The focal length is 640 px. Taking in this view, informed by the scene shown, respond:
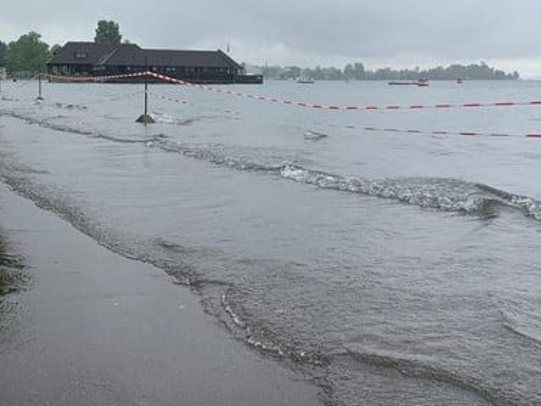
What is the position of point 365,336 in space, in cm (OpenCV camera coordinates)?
(69, 96, 466)

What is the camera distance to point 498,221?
930 centimetres

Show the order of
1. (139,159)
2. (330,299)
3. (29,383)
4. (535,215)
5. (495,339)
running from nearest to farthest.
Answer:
(29,383)
(495,339)
(330,299)
(535,215)
(139,159)

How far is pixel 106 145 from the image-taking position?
18117 millimetres

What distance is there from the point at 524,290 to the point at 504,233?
2723 millimetres

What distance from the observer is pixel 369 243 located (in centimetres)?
773

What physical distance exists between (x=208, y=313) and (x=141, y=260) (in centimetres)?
169

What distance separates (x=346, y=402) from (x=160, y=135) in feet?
66.3

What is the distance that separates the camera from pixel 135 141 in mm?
20056

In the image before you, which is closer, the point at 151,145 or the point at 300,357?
the point at 300,357

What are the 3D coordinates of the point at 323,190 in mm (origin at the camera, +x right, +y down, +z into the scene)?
(999, -246, 11927)

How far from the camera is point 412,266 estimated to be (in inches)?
263

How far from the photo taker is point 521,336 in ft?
15.5

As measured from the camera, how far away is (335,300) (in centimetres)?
551

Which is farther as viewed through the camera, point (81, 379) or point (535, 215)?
point (535, 215)

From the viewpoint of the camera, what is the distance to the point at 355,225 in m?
8.74

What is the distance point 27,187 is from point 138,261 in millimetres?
4675

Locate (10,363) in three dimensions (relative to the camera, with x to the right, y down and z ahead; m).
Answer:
(-1.56, 0.96, 4.00)

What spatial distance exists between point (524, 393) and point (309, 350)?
1376 millimetres

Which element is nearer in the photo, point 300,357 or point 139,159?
point 300,357

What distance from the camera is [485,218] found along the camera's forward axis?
9512 millimetres

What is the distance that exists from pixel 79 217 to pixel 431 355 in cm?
540

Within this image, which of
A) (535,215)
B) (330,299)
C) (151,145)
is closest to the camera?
(330,299)
